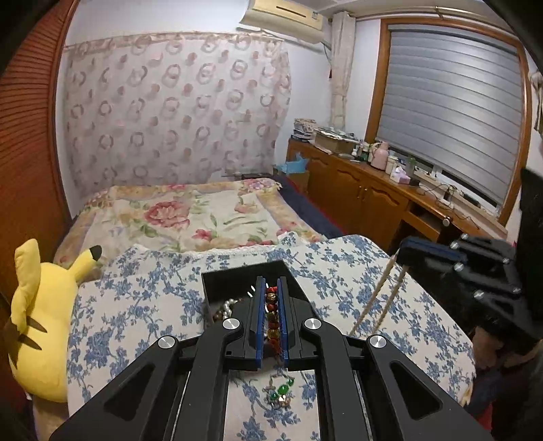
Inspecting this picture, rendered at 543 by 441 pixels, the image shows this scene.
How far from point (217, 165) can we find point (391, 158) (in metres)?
1.650

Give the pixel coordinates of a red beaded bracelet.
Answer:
(272, 315)

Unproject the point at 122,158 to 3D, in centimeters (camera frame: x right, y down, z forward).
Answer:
(-139.9, -60.2, 154.9)

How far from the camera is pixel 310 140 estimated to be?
6.685ft

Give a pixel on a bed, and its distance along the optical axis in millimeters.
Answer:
(191, 217), 1019 millimeters

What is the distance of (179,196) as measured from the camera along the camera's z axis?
119.8 cm

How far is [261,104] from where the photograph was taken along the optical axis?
1.906m

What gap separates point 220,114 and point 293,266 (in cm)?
187.7

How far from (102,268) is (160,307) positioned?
19.98 inches

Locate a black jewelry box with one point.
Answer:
[244, 276]

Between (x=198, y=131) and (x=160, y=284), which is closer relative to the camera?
(x=160, y=284)

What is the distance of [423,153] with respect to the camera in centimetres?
137.6

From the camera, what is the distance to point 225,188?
4.490ft

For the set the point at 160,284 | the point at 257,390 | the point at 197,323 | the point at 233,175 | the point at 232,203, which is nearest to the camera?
the point at 257,390

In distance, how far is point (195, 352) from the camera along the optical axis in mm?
61

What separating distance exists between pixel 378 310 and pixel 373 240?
50.85 inches

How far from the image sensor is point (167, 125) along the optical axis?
1627mm

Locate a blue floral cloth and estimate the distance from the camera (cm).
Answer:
[135,305], 26.3 cm

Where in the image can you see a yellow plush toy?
(36, 312)

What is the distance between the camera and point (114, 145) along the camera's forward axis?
1447 millimetres

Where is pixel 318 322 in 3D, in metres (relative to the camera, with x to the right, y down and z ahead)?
(0.019, 0.042, 0.077)

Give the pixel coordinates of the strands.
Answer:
[373, 297]

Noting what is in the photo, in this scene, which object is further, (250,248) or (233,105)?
(233,105)
